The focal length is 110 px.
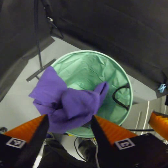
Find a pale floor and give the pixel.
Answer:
(14, 104)

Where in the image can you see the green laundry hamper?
(124, 78)

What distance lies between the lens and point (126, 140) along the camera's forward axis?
0.08m

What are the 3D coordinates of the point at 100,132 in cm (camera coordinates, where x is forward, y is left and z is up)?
(10.8, -2.1, -6.5)

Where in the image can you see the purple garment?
[65,102]

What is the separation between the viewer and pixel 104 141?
0.300 feet

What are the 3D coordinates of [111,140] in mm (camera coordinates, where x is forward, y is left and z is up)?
(86, -28, -64)

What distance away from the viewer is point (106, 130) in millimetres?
107

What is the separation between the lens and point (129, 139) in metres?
0.08

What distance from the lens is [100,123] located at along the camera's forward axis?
13.0 centimetres

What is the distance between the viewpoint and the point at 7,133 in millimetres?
75

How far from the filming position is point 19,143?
0.06 m

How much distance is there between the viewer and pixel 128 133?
3.71 inches
